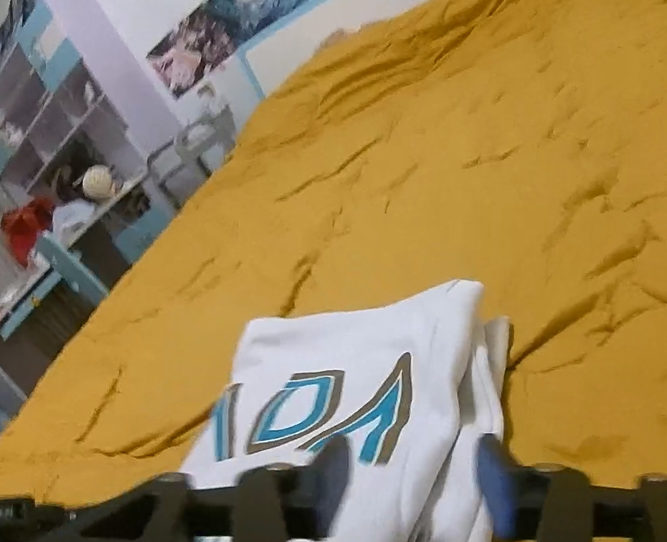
<question>How far away does point (61, 344) sit from the point where this was shot in m? Tell me briefly.</question>
<answer>Close to 2.39m.</answer>
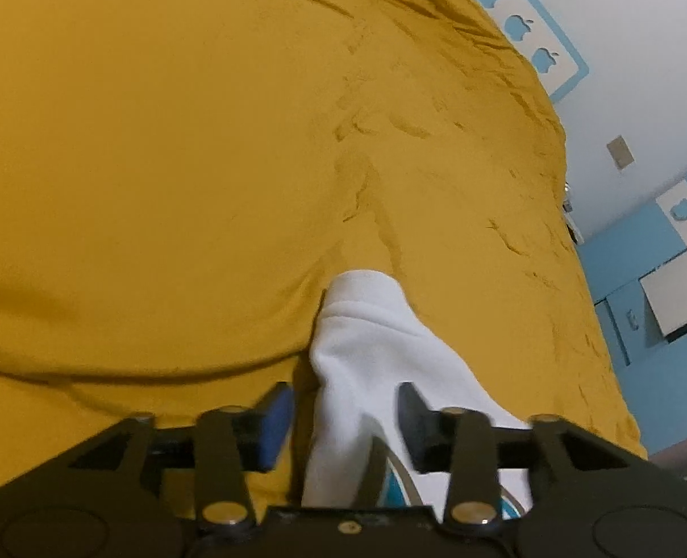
<question>How far away does point (645, 390) sit from the point where this was shot in m? Tell me briefly.</question>
<answer>Close to 1.22m.</answer>
